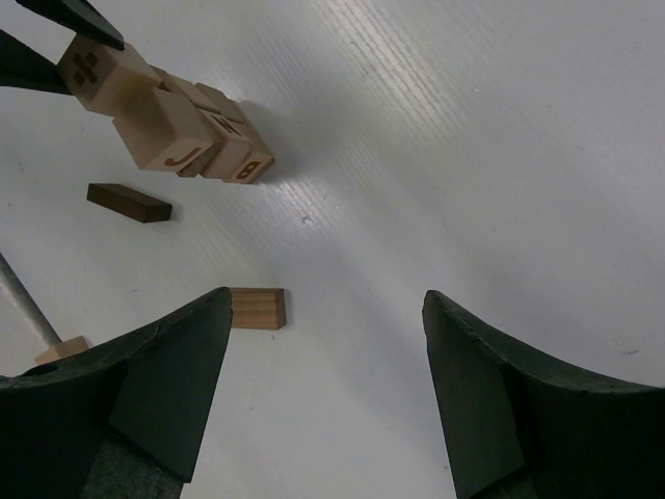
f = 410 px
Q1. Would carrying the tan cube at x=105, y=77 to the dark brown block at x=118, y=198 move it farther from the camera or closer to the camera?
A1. Farther.

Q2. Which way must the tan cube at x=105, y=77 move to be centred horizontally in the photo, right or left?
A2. Right.

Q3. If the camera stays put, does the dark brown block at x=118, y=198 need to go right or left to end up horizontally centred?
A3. Right.

